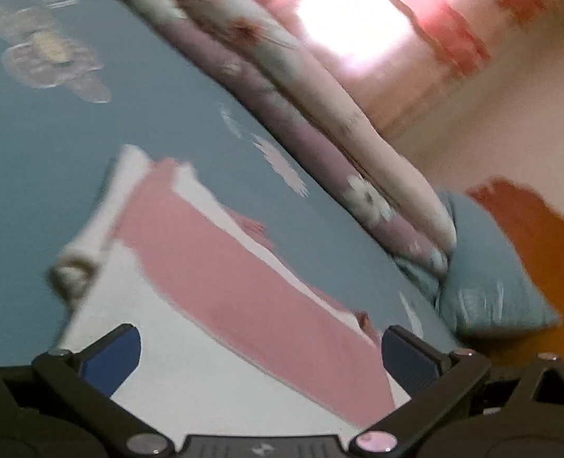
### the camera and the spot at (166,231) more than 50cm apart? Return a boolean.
false

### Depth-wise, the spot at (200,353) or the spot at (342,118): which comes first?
spot at (200,353)

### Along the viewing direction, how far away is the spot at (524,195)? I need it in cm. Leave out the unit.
152.6

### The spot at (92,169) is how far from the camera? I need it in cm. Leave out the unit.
25.9

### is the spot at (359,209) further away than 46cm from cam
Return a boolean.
true

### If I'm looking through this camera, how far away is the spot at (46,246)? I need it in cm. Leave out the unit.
18.0

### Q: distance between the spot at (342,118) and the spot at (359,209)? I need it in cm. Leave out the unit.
23.1

